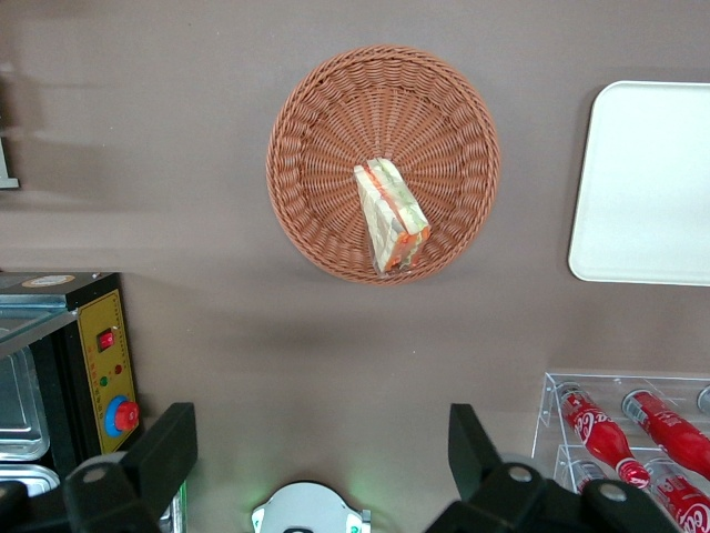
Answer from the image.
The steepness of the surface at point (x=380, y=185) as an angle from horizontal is 55 degrees.
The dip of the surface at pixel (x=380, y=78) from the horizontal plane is 44 degrees.
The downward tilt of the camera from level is 76 degrees.
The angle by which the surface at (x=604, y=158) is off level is 0 degrees.
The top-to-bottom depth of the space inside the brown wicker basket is 4.5cm.
